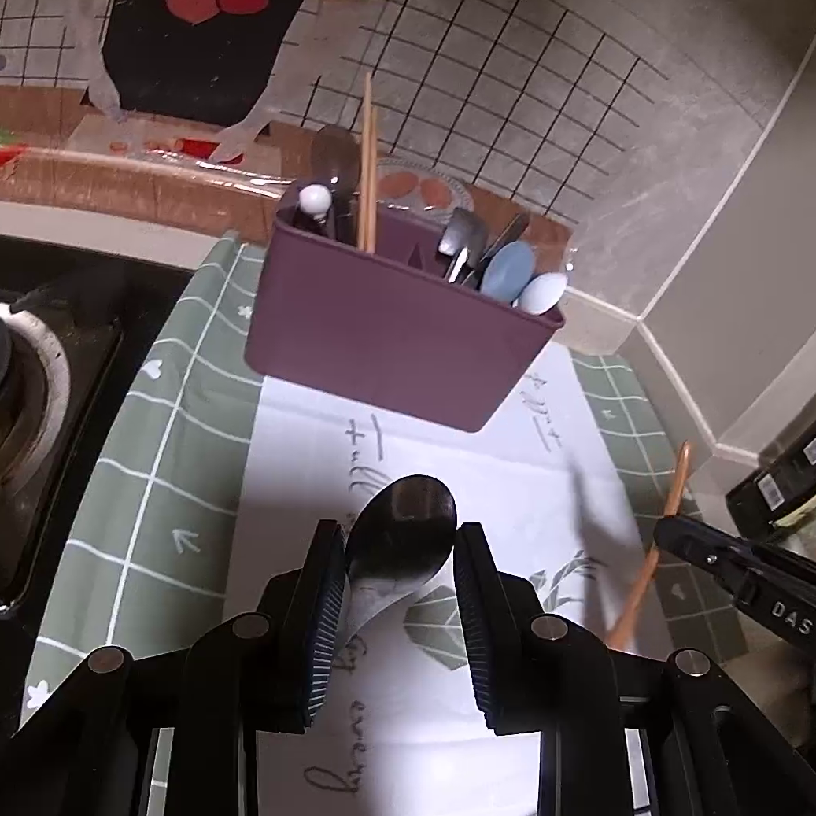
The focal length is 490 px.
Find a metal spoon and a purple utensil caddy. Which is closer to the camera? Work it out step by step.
Metal spoon: at (401, 537), depth ≈ 12.1 cm
Purple utensil caddy: at (375, 328), depth ≈ 28.8 cm
Depths: 12.1 < 28.8
Closer to the camera: metal spoon
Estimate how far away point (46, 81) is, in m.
0.27
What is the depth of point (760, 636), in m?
0.30
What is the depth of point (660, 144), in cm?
37.3
